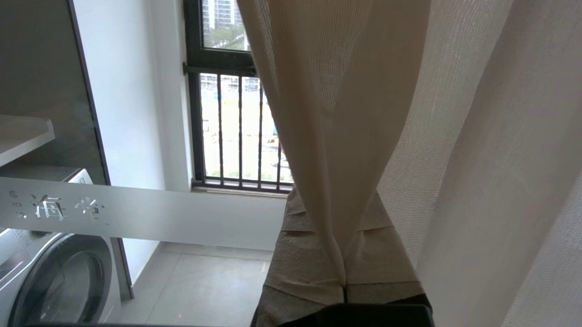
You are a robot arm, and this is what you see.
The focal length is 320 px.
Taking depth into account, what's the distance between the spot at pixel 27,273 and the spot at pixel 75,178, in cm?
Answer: 33.5 centimetres
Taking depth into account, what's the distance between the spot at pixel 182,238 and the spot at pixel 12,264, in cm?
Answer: 85.7 centimetres
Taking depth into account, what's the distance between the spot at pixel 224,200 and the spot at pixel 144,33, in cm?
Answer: 147.9 centimetres
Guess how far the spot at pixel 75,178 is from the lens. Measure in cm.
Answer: 116.7 centimetres
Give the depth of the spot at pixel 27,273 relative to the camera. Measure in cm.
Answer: 96.0 centimetres
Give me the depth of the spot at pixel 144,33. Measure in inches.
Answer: 61.2 inches
